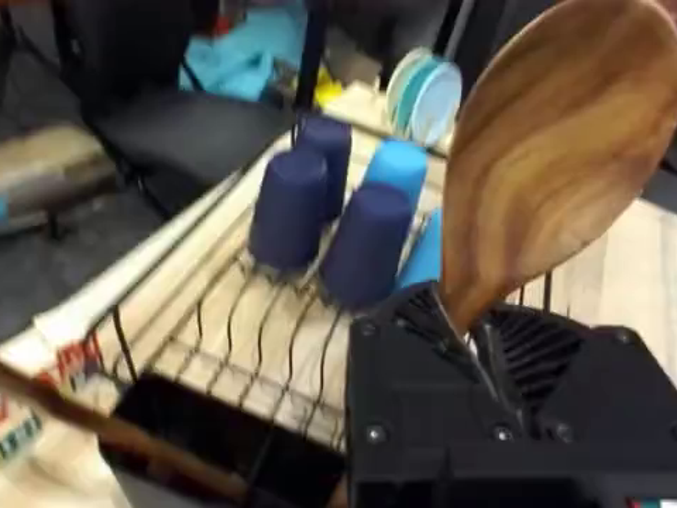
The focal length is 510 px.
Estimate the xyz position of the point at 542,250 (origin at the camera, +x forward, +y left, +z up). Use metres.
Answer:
(0.174, -0.069, 0.001)

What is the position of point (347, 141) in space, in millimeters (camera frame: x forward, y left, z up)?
(511, -9, 111)

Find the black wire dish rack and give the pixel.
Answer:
(230,339)

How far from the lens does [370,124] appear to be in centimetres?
77.9

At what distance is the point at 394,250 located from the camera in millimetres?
456

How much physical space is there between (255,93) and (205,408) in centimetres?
169.9

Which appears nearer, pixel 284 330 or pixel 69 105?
pixel 284 330

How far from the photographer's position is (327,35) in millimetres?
2107

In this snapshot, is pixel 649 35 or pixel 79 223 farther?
pixel 79 223

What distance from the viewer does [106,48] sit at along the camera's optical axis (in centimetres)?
125.2

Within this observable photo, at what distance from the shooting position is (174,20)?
1474 millimetres

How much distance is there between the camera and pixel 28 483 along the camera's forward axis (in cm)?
33.7

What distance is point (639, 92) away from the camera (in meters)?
0.152

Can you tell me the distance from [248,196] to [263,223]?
135 millimetres

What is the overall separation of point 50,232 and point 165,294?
4.383 feet

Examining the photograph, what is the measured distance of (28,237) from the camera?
1600 mm

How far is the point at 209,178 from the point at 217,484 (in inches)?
44.50

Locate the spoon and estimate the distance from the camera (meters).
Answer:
[567, 157], 0.164 meters

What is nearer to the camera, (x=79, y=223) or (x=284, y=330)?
(x=284, y=330)
